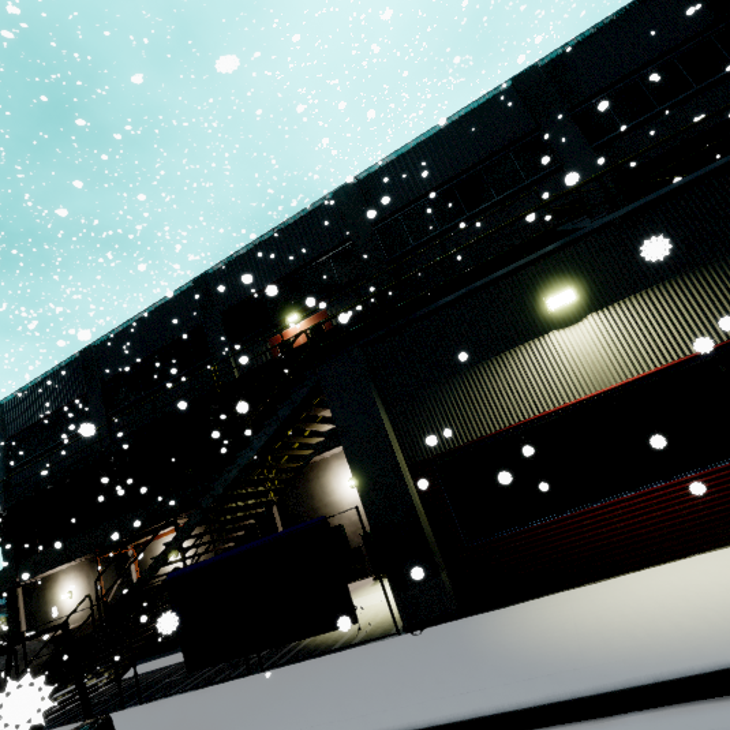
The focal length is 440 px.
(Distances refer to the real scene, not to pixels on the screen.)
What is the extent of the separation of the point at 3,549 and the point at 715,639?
30.4 m

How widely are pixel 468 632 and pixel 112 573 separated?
66.8ft

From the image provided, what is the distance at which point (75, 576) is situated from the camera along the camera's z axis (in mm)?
20833

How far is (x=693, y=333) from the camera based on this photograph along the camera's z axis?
261 inches

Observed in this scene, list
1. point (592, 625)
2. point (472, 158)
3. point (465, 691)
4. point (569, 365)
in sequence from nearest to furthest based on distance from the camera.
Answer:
point (465, 691), point (592, 625), point (569, 365), point (472, 158)

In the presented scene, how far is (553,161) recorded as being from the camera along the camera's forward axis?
16129 millimetres

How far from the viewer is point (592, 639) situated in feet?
14.3

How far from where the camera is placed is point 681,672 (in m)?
3.31

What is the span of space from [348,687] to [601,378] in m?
5.74

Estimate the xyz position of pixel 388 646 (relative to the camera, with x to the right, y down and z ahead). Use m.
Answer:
(0.35, 4.25, 6.47)

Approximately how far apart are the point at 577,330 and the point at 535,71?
1424 cm

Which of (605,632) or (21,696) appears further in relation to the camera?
(605,632)

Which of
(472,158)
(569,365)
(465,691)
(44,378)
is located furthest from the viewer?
(44,378)

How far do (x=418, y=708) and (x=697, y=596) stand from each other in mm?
3101

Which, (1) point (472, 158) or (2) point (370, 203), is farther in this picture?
(2) point (370, 203)

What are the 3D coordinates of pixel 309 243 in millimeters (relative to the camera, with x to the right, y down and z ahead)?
(-2452, -5309, 19273)

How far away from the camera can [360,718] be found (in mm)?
4343

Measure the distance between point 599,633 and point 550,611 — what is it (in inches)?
45.8

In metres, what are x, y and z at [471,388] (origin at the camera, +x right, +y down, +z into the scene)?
(1.87, 0.41, 7.68)

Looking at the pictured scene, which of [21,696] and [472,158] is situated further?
[472,158]

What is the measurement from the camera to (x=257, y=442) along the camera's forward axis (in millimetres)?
9263

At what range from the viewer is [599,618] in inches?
189

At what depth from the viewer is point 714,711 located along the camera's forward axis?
121 inches
